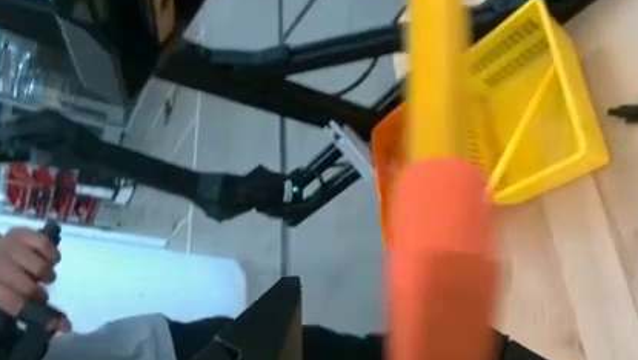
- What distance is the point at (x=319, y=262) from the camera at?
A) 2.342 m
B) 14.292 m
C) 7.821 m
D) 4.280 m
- A) 2.342 m
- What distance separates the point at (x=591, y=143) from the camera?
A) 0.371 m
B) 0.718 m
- A) 0.371 m
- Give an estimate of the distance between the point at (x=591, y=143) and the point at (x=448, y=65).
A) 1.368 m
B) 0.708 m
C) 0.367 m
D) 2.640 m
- C) 0.367 m
